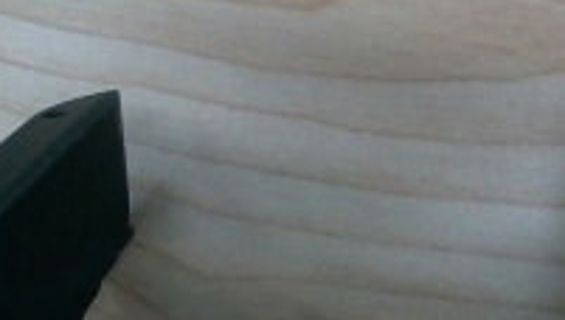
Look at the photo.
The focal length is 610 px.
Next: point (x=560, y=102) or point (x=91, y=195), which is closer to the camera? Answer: The nearer one is point (x=91, y=195).
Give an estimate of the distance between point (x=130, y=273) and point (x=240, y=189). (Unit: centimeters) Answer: ~2 cm
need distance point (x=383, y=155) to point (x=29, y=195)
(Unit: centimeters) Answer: That's roughly 6 cm.
